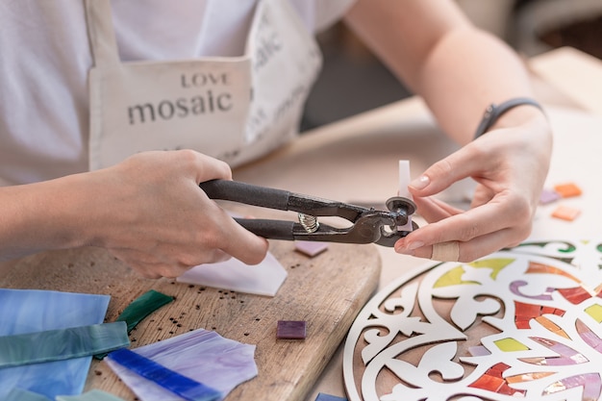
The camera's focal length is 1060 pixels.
Depth to the teal glass piece seen at x=140, y=311, please. Give it in cm. A rough figure will do. Just the number. Answer: 63
